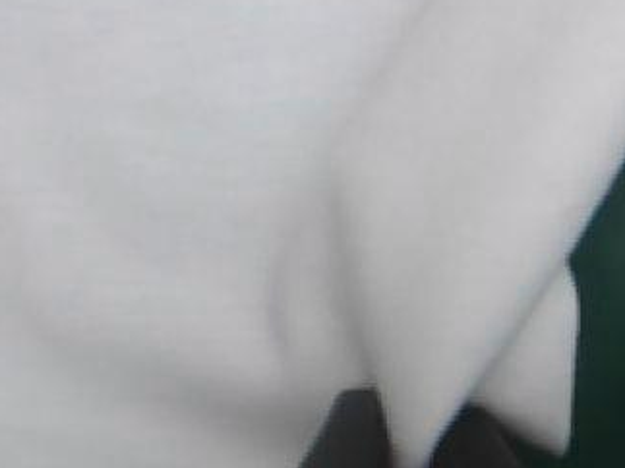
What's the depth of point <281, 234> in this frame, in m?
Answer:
0.136 m
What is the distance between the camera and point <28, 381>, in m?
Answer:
0.153 m
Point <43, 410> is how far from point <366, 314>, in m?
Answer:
0.059 m
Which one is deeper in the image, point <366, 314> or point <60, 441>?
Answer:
Point <60, 441>
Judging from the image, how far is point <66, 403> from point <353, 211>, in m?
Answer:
0.057 m
